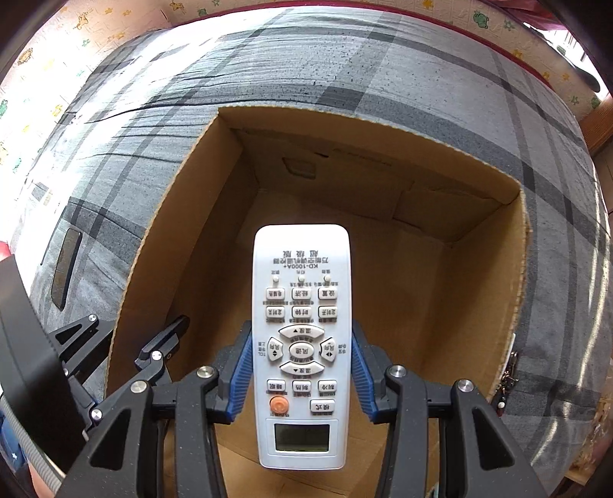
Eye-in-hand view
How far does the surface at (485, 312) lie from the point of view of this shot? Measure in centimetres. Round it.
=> Roughly 11 centimetres
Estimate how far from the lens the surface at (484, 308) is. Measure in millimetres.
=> Roughly 110 millimetres
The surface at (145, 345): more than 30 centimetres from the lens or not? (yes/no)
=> No
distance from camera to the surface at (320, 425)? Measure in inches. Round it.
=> Roughly 4 inches
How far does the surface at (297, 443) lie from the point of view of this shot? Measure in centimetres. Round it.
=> Roughly 9 centimetres
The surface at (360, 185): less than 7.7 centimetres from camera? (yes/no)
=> No
